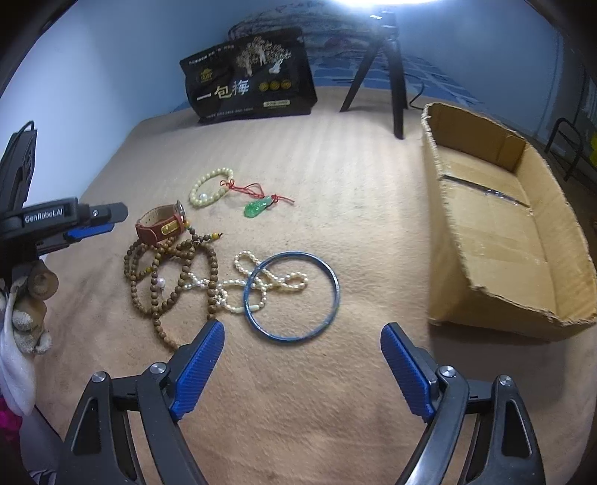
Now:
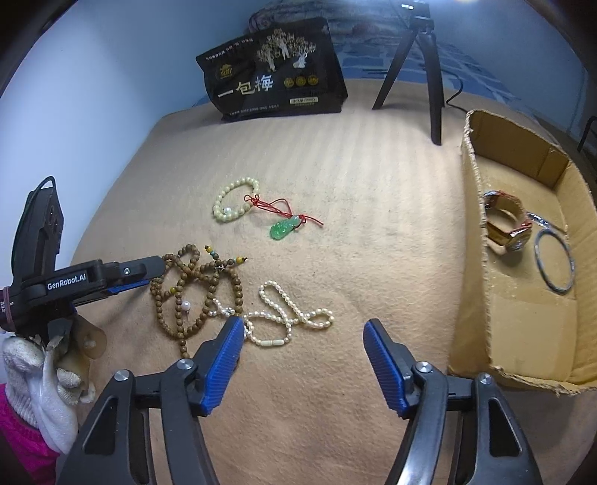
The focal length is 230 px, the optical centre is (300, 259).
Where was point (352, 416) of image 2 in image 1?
[336, 378]
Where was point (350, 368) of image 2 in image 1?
[329, 327]
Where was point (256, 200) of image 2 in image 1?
[231, 185]
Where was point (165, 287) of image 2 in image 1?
[140, 268]
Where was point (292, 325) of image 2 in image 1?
[267, 290]
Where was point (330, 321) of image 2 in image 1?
[305, 283]
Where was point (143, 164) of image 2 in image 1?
[121, 164]
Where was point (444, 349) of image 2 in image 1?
[421, 305]
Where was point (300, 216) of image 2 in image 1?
[273, 196]
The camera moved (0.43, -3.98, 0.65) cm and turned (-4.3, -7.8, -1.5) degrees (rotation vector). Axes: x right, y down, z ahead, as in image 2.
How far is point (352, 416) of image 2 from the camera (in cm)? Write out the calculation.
Match in image 1: (336, 378)
Lens distortion: too large to triangulate
Estimated depth ≈ 12.8 cm
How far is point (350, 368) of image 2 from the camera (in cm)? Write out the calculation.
Match in image 1: (329, 327)
Lens distortion: too large to triangulate
Estimated depth ≈ 14.4 cm
